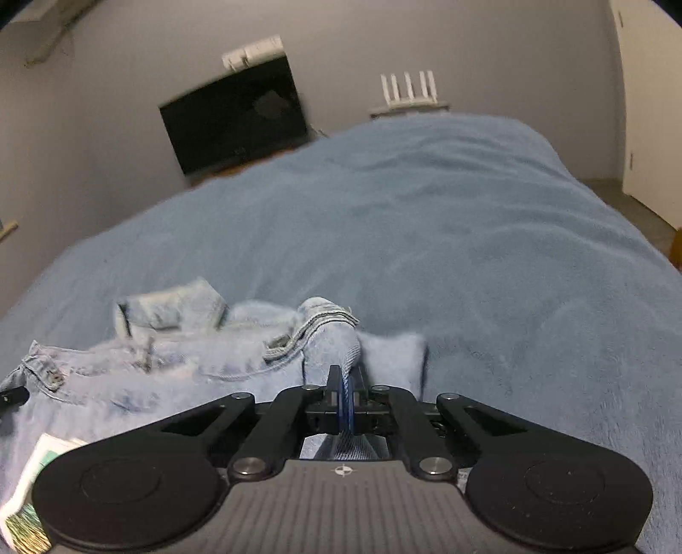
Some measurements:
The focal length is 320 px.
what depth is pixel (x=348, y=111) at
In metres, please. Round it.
1.61
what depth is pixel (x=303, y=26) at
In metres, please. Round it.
1.33
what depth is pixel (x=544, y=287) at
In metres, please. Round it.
0.26
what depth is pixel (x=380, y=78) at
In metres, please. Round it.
1.49
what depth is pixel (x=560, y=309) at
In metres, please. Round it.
0.24
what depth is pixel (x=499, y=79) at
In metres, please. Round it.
1.40
